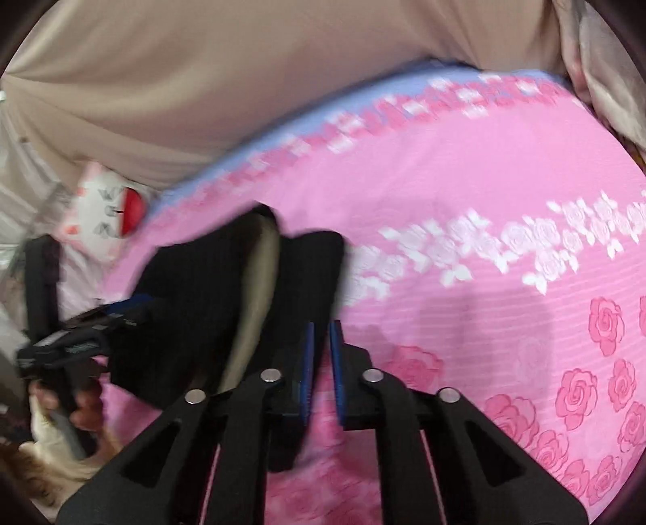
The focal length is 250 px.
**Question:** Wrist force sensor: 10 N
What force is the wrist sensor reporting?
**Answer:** The wrist sensor is reporting a force of 10 N.

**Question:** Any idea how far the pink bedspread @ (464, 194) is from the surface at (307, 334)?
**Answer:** Around 0.169 metres.

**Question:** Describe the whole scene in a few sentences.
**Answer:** A gripper with blue-tipped jaws points towards a dark piece of clothing or cloth on a pink bedspread with white and pink flowers. On the left, a hand is near another black gripper device. Beige fabric stretches across the top, and a white item with a red design sits at the left.

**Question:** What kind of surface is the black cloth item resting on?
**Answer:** It is resting on what looks like a bed covered with a patterned fabric.

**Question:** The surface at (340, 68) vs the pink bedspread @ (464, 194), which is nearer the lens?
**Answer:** The pink bedspread @ (464, 194).

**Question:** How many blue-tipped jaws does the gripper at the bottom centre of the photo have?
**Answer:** The gripper has two blue-tipped jaws.

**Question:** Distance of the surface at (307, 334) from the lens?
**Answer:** Around 0.106 metres.

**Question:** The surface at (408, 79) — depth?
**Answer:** Around 0.336 metres.

